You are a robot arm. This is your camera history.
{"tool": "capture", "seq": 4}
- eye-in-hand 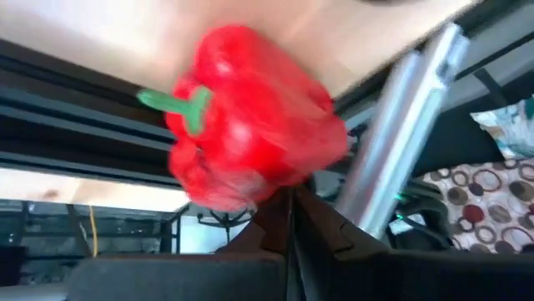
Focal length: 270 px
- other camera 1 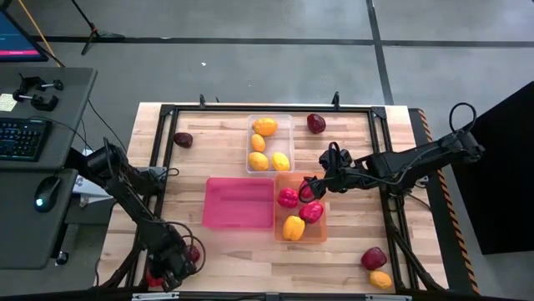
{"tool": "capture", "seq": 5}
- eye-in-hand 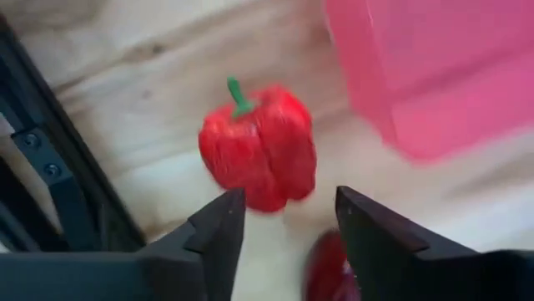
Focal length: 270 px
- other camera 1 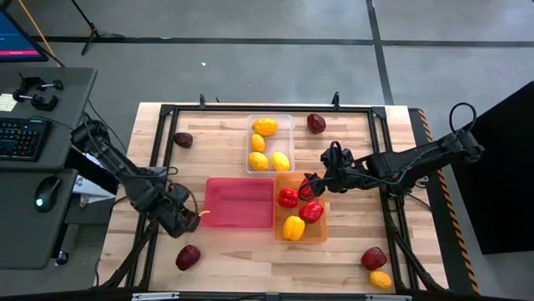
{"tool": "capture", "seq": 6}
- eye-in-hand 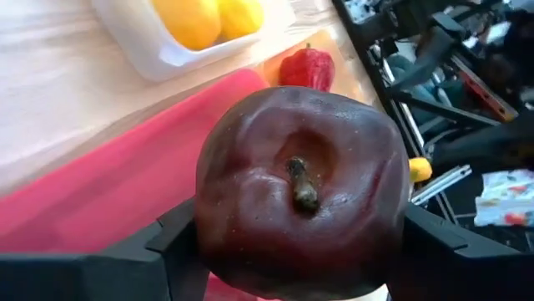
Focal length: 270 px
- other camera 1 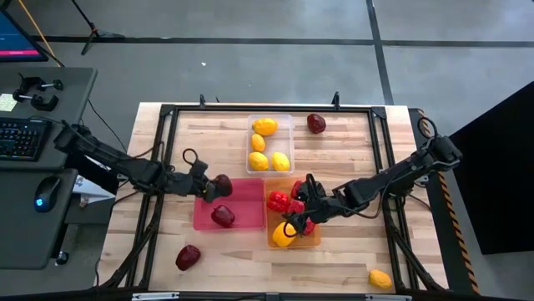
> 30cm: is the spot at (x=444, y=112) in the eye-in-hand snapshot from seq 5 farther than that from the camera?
no
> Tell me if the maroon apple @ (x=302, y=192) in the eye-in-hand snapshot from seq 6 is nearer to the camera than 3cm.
no
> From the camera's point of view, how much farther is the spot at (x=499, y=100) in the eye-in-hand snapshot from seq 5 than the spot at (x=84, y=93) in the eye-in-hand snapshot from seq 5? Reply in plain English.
3.3cm farther.
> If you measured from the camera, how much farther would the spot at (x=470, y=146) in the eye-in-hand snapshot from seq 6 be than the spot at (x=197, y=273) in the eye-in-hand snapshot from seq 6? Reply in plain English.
The spot at (x=470, y=146) in the eye-in-hand snapshot from seq 6 sits 16.2cm further back.
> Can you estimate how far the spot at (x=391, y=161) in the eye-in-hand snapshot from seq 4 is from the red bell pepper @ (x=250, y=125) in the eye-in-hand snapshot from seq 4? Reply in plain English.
Approximately 8.4cm.
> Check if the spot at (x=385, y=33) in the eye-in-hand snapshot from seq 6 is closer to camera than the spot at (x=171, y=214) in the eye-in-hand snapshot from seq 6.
no
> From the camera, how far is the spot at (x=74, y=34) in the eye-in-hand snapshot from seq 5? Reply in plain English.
I'd estimate 15.9cm.
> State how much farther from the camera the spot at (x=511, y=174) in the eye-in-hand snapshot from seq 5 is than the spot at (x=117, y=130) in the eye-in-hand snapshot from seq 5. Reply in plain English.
The spot at (x=511, y=174) in the eye-in-hand snapshot from seq 5 sits 4.9cm further back.
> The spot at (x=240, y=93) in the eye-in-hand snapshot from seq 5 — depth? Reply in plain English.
I'd estimate 17.6cm.
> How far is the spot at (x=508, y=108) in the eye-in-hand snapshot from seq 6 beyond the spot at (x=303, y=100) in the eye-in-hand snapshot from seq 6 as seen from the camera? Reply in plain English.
The spot at (x=508, y=108) in the eye-in-hand snapshot from seq 6 is 17.7cm farther back.
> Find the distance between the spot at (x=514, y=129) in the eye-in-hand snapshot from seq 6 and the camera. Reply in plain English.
It's about 23.2cm away.
